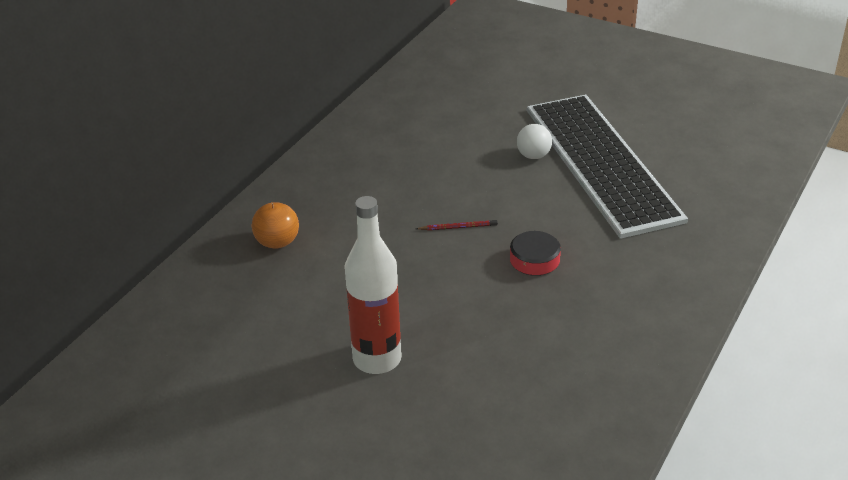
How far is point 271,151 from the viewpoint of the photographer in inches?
90.91

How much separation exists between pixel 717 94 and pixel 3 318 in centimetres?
143.9

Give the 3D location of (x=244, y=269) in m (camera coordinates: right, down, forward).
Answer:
(-0.306, 0.050, 1.975)

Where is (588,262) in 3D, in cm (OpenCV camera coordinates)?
(27.9, 3.8, 196.8)

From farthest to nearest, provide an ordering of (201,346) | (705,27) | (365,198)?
1. (705,27)
2. (201,346)
3. (365,198)

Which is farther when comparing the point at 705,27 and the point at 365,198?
the point at 705,27

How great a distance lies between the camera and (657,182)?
2116 mm

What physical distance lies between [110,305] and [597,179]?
35.32 inches

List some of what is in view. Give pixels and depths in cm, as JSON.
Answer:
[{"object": "bottle", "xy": [372, 295], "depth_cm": 167.4}, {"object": "ball", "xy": [534, 141], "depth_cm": 216.1}]

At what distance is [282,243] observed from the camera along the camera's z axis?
6.517 feet

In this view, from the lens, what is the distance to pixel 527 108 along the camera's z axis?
2327mm

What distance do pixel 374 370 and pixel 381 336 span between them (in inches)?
2.81

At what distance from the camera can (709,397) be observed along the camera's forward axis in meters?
2.97

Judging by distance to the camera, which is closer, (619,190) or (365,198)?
(365,198)

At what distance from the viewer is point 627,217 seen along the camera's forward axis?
80.06 inches

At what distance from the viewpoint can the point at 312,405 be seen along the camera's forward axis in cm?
172.8

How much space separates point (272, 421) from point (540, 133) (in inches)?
31.03

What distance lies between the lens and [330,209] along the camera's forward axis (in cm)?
210.0
